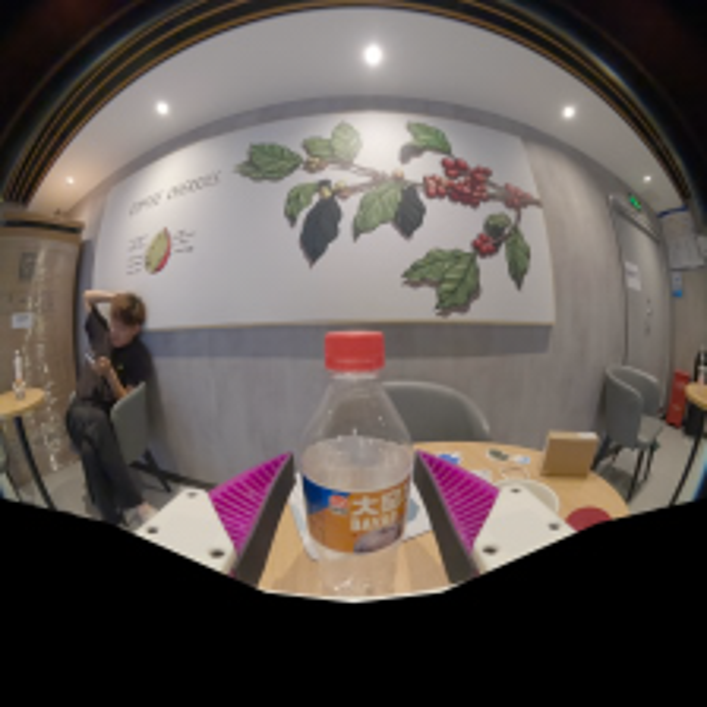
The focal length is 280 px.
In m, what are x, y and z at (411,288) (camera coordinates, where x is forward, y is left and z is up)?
(1.219, -0.264, 0.288)

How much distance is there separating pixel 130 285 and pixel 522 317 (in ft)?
7.406

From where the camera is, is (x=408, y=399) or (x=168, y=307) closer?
(x=408, y=399)

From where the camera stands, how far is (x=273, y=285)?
1.234m

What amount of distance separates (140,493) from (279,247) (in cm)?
177.4

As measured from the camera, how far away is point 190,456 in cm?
142.2

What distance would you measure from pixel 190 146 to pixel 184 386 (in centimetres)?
154.1

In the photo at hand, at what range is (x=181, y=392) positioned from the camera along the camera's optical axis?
1369 millimetres

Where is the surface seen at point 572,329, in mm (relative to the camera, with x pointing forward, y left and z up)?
(1257, -1313, 133)

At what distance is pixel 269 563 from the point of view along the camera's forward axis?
22.5 centimetres

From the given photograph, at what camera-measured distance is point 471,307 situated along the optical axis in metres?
1.220

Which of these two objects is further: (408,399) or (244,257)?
(244,257)

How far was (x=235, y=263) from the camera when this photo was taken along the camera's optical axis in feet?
4.018

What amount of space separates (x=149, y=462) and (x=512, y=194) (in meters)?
2.631

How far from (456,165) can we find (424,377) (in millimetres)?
1134

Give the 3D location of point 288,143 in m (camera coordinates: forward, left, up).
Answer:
(1.137, 0.350, 1.123)

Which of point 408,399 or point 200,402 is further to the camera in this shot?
point 200,402

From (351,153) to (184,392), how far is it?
159.8cm

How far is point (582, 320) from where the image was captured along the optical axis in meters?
1.248

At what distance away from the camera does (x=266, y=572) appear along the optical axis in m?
0.209

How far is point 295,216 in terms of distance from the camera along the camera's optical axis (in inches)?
46.88
